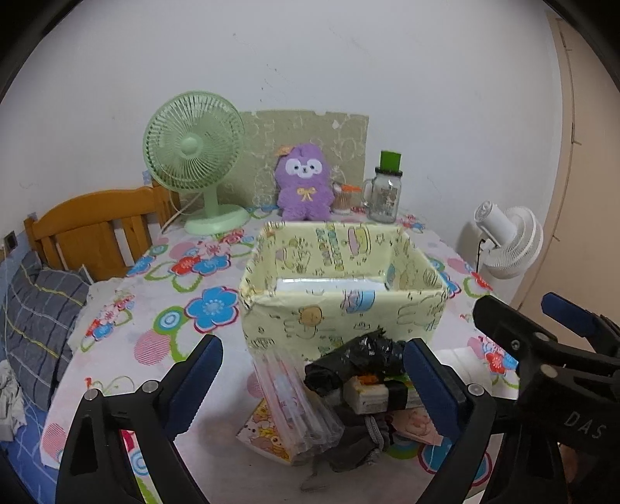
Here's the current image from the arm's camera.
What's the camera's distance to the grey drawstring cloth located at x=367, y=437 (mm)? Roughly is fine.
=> 145
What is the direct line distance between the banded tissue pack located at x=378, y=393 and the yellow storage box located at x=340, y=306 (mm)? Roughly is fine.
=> 78
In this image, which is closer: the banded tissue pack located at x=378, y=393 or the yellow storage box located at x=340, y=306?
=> banded tissue pack
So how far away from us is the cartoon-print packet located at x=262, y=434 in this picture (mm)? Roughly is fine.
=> 157
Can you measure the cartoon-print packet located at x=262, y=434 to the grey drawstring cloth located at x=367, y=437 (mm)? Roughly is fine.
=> 83
